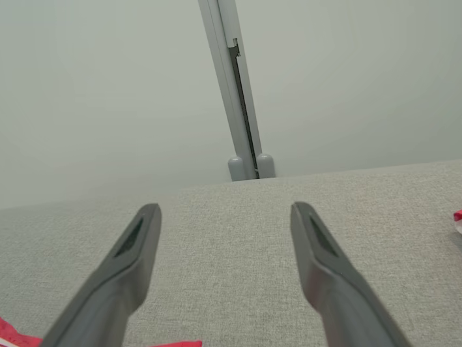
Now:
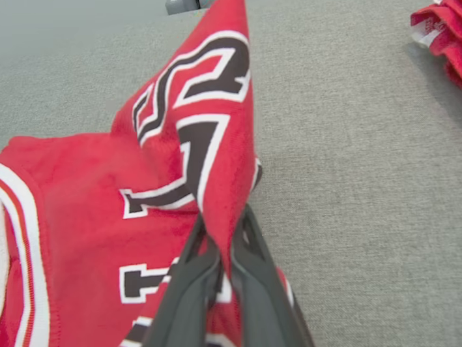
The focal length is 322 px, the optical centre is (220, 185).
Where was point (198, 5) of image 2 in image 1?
[255, 164]
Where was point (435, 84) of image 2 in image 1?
out of view
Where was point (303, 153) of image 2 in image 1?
hidden
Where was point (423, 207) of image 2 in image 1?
out of view
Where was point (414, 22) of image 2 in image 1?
[457, 218]
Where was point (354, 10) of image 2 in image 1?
[400, 196]
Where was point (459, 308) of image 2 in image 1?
out of view
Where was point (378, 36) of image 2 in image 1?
[425, 223]
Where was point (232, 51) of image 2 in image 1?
moved
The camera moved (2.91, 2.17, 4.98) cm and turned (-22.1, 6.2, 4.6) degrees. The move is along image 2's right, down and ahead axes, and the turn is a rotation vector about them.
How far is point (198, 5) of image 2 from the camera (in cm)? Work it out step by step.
Match in image 1: (255, 164)
Lens distortion: small
Without the rotation = (255, 164) rotated by (22.1, -6.2, -4.6) degrees = (214, 28)
Shift in y = 28 - 5 = 23 px
Pixels from centre = 28 - 185 = -157 px
Depth = (focal length · move down - pixels from centre · move ahead) / shift = (322 · 2.17 - (-157) · 4.98) / 23 = (698.74 - (-781.86)) / 23 = 1480.6 / 23 = 64.4 cm
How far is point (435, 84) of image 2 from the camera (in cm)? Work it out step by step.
Match in image 1: out of view, so can't triangulate
Depth ≈ 20.5 cm
